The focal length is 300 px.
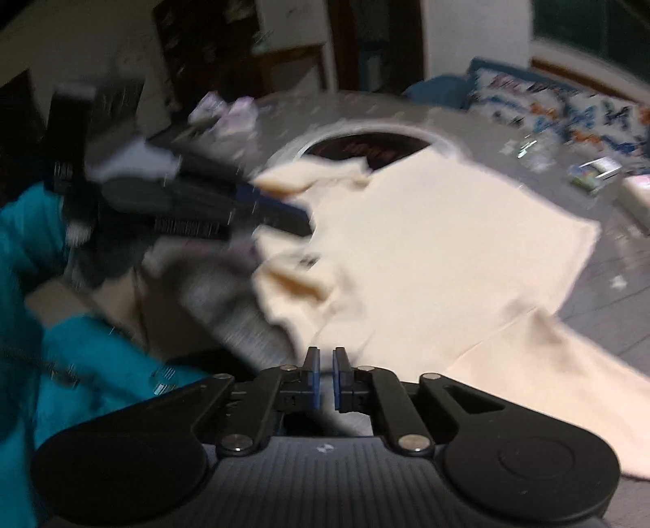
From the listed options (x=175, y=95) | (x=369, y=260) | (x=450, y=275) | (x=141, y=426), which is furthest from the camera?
(x=175, y=95)

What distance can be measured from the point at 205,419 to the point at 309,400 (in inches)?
1.45

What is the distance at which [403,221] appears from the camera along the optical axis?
304 mm

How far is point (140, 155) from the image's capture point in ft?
0.544

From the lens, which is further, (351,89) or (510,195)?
(351,89)

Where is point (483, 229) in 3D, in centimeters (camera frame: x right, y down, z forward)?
(16.6, -5.5, 28.2)

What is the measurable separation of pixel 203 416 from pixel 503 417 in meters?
0.073

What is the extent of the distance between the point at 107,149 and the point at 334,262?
0.208 meters

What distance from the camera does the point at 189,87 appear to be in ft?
10.790

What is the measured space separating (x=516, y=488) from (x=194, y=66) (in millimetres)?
4542

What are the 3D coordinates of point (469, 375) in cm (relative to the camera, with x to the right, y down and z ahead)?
(10.0, 6.5, 18.4)

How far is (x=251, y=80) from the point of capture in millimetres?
2104

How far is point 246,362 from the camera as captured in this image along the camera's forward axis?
0.227 m

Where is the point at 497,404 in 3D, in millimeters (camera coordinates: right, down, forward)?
(46, 33, 66)

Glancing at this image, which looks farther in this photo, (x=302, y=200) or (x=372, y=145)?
(x=372, y=145)

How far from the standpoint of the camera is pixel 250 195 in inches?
8.08

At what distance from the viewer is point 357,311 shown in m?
0.235

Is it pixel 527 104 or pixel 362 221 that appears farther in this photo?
pixel 527 104

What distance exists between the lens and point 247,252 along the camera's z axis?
1.005ft

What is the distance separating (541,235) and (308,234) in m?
0.250

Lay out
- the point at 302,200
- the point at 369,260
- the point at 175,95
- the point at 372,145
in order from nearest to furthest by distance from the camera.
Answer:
1. the point at 369,260
2. the point at 302,200
3. the point at 372,145
4. the point at 175,95

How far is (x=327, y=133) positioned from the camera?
526 millimetres

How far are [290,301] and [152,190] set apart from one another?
133 millimetres
